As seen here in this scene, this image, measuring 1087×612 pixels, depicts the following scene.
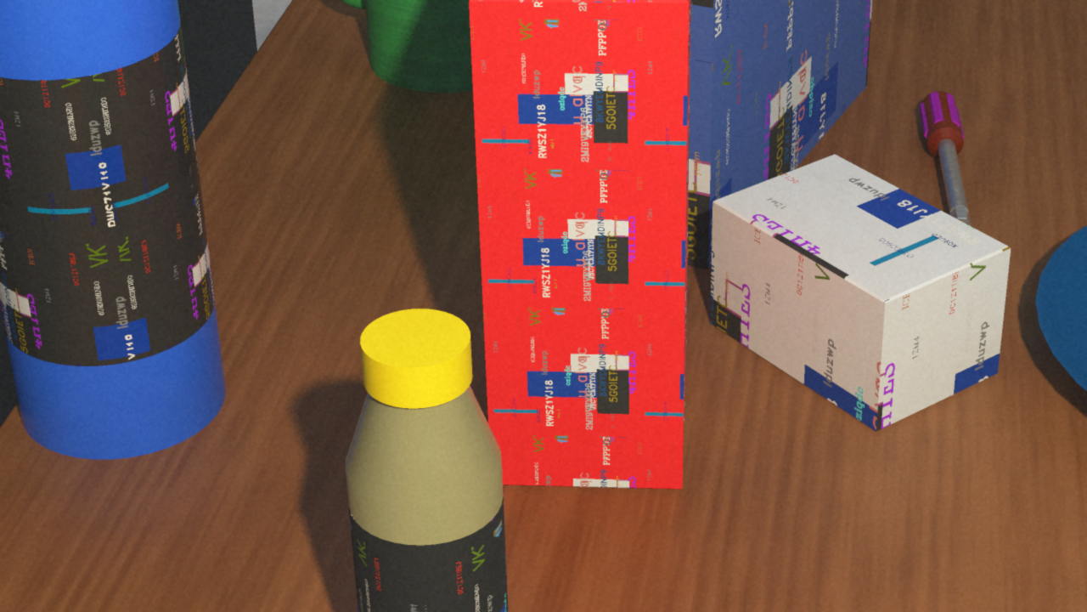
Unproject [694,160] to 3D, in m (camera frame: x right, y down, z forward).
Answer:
(0.060, -0.058, 0.836)

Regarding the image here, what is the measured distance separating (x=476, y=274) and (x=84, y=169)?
21.0 centimetres

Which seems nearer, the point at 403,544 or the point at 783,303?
the point at 403,544

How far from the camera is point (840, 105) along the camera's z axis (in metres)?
0.97

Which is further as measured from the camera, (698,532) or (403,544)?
(698,532)

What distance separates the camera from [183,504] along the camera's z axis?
0.73m

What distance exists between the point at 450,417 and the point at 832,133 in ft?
1.43

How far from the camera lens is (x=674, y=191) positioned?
0.67 m

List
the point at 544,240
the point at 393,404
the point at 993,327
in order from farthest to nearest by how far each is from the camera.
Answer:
the point at 993,327 > the point at 544,240 > the point at 393,404

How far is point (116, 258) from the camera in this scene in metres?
0.71

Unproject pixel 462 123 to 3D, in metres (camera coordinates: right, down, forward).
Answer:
(-0.038, -0.085, 0.979)

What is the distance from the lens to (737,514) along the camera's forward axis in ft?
2.36

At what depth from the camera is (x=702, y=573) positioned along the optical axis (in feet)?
2.27

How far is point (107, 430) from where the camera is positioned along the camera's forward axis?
74.9cm

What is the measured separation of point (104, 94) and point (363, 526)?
18.8 cm

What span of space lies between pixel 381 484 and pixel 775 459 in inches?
8.38

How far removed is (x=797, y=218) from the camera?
781 millimetres
